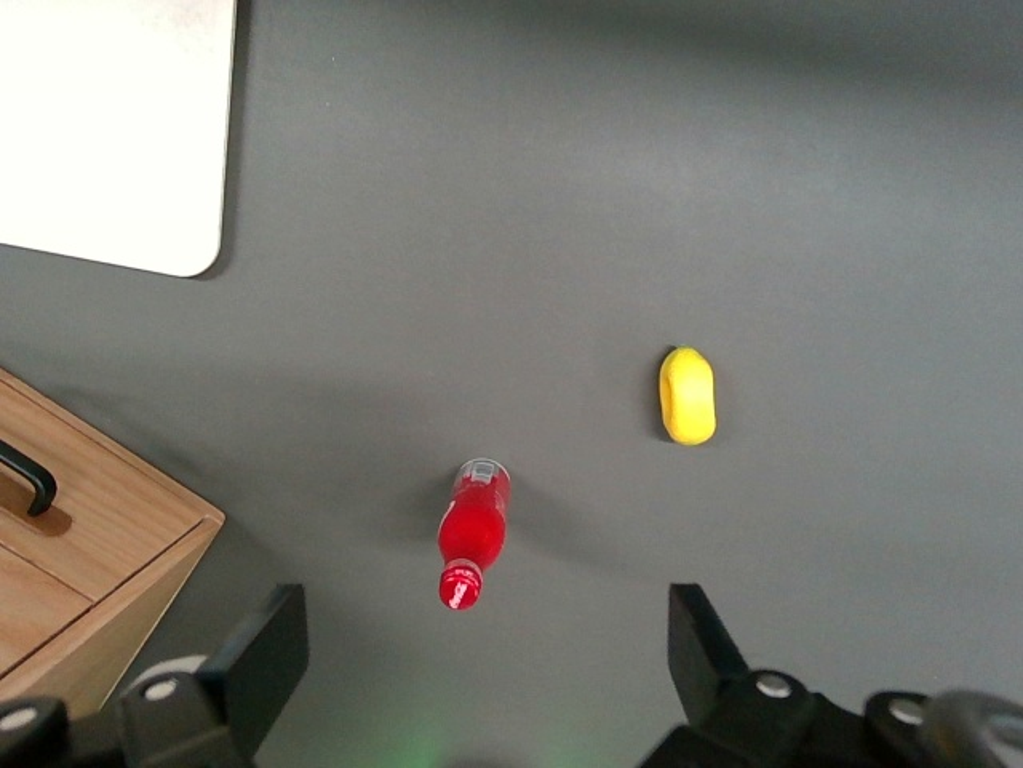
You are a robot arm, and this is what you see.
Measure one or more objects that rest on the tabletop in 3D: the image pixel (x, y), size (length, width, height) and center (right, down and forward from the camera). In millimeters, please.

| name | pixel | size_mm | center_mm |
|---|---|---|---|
| red bottle | [472, 528] | [50, 44, 178] | [-28, 109, 502] |
| yellow object | [686, 378] | [78, 40, 51] | [151, 8, 540] |

